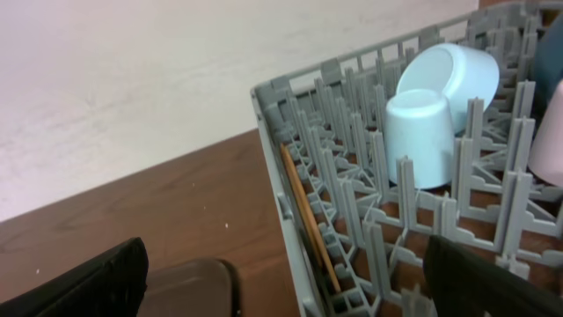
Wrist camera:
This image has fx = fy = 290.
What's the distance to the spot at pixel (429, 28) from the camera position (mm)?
508 mm
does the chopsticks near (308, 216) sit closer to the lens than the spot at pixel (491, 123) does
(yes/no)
yes
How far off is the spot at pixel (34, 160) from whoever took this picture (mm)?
537 mm
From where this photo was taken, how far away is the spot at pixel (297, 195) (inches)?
13.5 in
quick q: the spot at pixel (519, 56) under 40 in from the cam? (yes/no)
yes
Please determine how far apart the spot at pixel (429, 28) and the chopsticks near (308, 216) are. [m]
0.429 m
